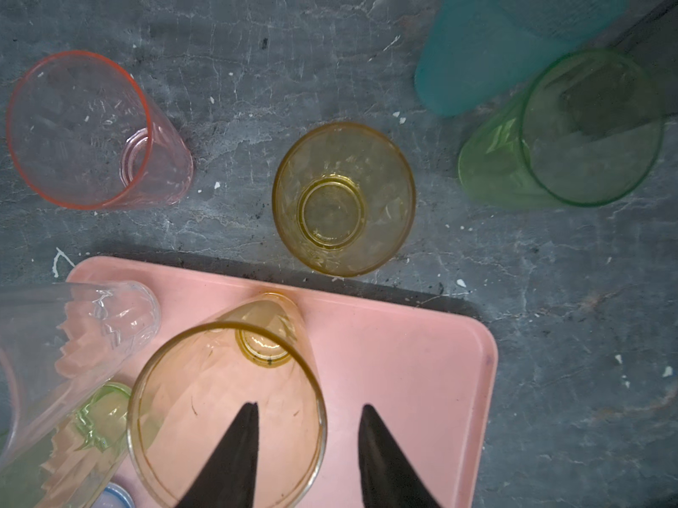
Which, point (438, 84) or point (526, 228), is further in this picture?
point (526, 228)

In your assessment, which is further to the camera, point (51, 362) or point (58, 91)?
point (58, 91)

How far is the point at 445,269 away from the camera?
27.1 centimetres

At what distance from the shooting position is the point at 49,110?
0.511 ft

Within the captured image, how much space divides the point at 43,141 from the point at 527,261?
37.8 cm

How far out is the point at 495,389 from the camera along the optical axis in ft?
0.92

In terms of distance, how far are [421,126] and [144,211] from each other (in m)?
0.26

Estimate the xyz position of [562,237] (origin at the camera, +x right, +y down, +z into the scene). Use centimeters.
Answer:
(19.9, -1.4, 28.1)

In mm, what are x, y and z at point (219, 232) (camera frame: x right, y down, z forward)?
(-109, -18, 246)

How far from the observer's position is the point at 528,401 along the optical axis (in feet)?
0.94

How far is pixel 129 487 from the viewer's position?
24.4cm

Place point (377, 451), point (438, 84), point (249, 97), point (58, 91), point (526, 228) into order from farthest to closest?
1. point (526, 228)
2. point (249, 97)
3. point (438, 84)
4. point (58, 91)
5. point (377, 451)

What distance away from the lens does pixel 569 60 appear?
0.18m

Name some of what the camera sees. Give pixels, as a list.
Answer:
- short amber glass [343,197]
- green glass [562,131]
- teal glass [492,57]

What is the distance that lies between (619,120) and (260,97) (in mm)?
253

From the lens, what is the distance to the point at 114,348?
17.5cm

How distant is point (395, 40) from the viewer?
0.839ft

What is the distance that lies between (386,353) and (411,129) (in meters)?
0.19
